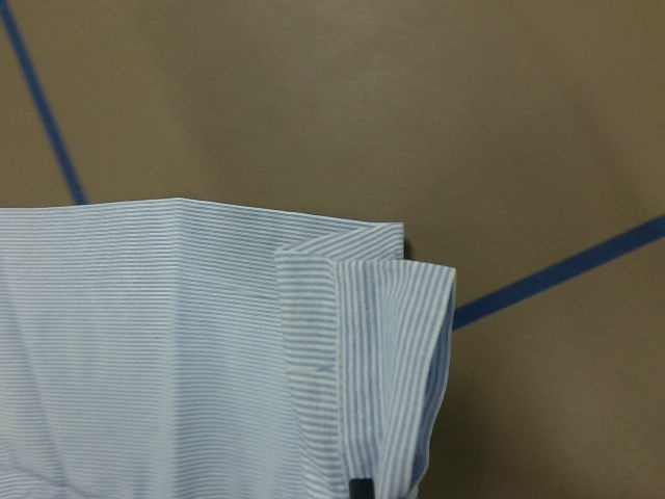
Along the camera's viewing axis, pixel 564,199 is 24.2 centimetres out.
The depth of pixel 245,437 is 27.7 centimetres.
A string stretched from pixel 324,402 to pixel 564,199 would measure 15.8 centimetres.
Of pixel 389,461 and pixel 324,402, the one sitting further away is pixel 324,402.
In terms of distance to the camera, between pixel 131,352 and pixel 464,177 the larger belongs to pixel 131,352.
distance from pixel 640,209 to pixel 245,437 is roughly 24.2 centimetres
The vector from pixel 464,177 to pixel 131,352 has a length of 22.2 centimetres.
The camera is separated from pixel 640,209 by 23.4 centimetres.
